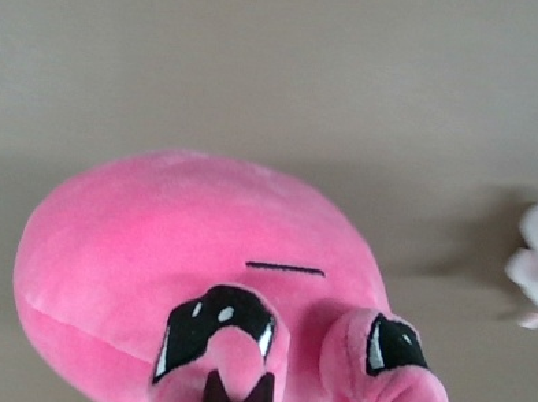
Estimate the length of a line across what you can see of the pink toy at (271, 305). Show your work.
Actual span ≈ 15.3 cm
Opposite edges: (15, 267), (411, 327)
Apparent span = √((411 − 15)² + (327 − 267)²) = 401 px
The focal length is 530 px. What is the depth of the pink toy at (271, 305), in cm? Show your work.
Distance from the camera = focal length × actual span / apparent span = 530 × 15.3 / 401 = 20.2 cm
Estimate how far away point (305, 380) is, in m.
0.195
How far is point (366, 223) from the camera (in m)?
0.565
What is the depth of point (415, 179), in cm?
56.4
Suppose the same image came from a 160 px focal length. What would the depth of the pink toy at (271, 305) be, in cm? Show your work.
Distance from the camera = focal length × actual span / apparent span = 160 × 15.3 / 401 = 6.1 cm
